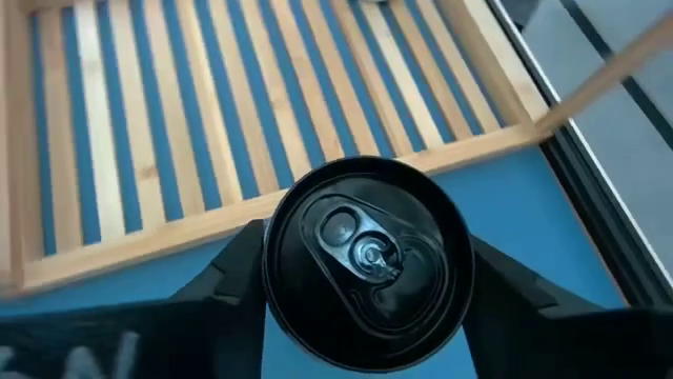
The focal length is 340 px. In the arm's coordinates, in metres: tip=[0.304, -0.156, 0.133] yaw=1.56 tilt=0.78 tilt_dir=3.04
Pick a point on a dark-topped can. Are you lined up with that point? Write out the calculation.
Dark-topped can: at (366, 247)
Going straight down, the gripper lands at: (376, 248)
Gap right in the picture ≈ -0.006 m
Gap up in the picture ≈ -0.005 m
Picture right, in the arm's axes = (cos(yaw), sin(yaw)) = (cos(1.56), sin(1.56)) = (0.011, 1.000)
Picture up, in the arm's axes = (-sin(yaw), cos(yaw)) = (-1.000, 0.011)
Move = gap right × picture right + gap up × picture up = -0.006 × (0.011, 1.000) + (-0.005) × (-1.000, 0.011) = (0.005, -0.006) m
Target = tip + move = (0.304, -0.156) + (0.005, -0.006) = (0.309, -0.162) m
Distance to move = √(0.005² + (-0.006)²) = 0.008 m
Lined up (within 0.02 m)? 0.008 < 0.02, so yes
